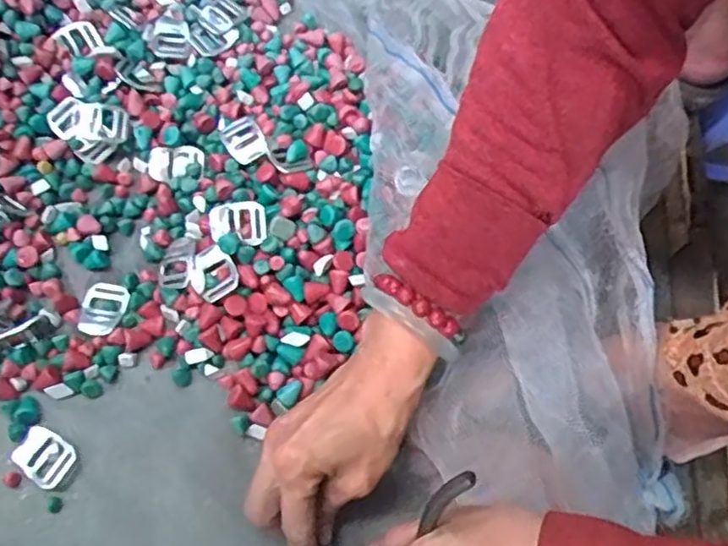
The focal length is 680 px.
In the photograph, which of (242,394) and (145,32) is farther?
(145,32)

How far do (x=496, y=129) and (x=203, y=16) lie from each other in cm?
32.3

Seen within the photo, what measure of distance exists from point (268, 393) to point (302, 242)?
104 millimetres

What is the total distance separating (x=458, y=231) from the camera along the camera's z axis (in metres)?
0.33

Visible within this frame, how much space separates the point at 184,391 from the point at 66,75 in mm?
253

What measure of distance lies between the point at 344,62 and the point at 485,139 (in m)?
0.24

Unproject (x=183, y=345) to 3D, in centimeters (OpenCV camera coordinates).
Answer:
(-11.8, 4.7, 44.0)

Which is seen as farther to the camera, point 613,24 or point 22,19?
point 22,19

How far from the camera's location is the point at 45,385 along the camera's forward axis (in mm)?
423

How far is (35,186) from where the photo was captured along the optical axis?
1.542 feet

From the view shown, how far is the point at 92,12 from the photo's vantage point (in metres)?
0.52

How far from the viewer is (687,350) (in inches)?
9.78

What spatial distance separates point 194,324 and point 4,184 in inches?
6.72

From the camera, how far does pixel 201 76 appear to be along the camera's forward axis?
1.698ft

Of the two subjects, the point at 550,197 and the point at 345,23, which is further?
the point at 345,23

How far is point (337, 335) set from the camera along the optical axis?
0.44 m

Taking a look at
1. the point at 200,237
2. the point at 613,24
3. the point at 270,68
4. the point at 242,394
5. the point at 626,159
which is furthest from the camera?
the point at 270,68

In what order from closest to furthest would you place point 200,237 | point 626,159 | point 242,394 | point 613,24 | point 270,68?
point 613,24, point 626,159, point 242,394, point 200,237, point 270,68

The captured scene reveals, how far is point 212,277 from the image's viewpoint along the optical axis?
1.478 ft

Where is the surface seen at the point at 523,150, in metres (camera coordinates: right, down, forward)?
(0.074, -0.057, 0.318)

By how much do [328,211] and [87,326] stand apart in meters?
0.18

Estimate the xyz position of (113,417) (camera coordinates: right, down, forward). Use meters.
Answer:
(-0.159, 0.092, 0.423)

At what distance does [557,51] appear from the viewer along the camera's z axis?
30.8 cm
